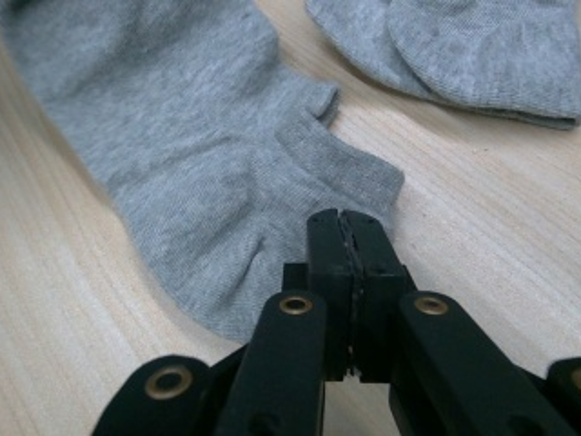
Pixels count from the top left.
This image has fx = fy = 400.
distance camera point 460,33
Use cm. 13 centimeters.
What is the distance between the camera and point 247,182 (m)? I'd say 0.12 meters.
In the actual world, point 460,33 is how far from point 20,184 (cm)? Around 16 centimeters.
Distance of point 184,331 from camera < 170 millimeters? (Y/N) Y.
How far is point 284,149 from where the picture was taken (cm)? Somewhere near 12 centimeters.
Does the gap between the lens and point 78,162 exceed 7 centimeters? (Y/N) Y.
